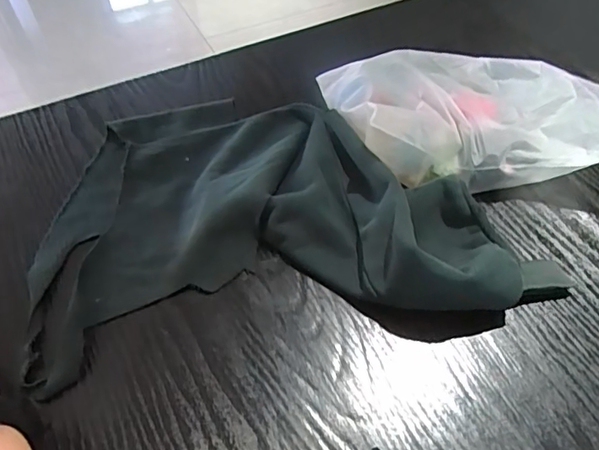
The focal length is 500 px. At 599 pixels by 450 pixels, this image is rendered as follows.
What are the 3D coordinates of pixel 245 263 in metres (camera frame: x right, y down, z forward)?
(-0.037, 0.027, 0.345)

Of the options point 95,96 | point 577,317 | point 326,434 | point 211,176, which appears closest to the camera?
point 326,434

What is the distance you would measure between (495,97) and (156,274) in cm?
30.5

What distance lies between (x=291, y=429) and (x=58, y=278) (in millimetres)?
187

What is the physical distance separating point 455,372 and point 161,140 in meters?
0.284

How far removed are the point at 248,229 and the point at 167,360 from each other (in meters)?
0.100

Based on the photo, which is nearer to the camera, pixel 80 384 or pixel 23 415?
pixel 23 415

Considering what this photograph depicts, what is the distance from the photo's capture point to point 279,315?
0.326 m

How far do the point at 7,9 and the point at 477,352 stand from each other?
8.819ft

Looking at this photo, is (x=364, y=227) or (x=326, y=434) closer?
(x=326, y=434)

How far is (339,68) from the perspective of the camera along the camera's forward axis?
0.441m

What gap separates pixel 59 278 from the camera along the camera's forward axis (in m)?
0.341

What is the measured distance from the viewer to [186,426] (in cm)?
28.5

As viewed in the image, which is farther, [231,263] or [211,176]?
[211,176]

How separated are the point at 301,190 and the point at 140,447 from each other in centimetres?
18.9

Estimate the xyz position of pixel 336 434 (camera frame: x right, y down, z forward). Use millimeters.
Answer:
(21, 119, 283)

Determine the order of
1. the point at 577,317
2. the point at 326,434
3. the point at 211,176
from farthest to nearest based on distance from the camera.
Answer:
1. the point at 211,176
2. the point at 577,317
3. the point at 326,434

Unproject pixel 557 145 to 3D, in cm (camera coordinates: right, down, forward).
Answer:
(19.5, -6.0, 37.1)

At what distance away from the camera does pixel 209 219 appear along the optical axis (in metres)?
0.346

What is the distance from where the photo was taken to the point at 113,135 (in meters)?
0.421

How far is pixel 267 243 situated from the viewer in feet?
1.158

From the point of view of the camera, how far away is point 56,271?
1.138 ft

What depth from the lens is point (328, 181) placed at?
36.0 centimetres
